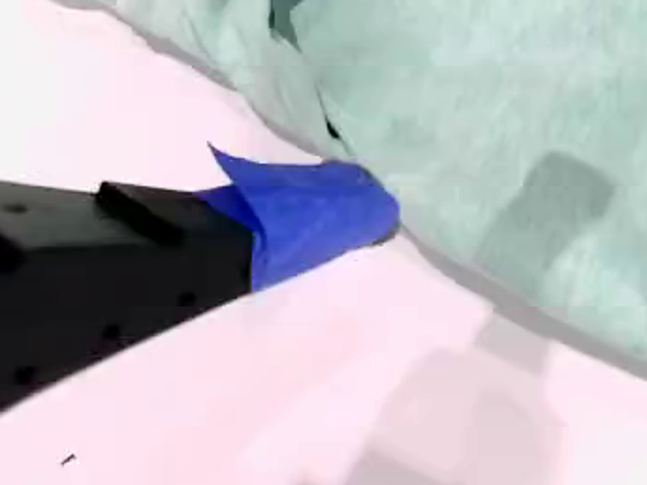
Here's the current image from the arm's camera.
Where along the depth axis is point (642, 448), counting from the camera?
A) 68 millimetres
B) 100 millimetres
B

How far off is point (292, 422) from whoever took this picture?
A) 144 millimetres
B) 81 millimetres
C) 253 millimetres
D) 446 millimetres
A

Give the depth of point (582, 98) relative to the camera.
A) 114 millimetres
B) 54 millimetres
A

From this vantage point, how far off is point (555, 155)?
A) 68 millimetres
B) 114 millimetres
B

Quick one: depth of point (341, 459)?
A) 134 millimetres
B) 63 millimetres
C) 30 millimetres
A

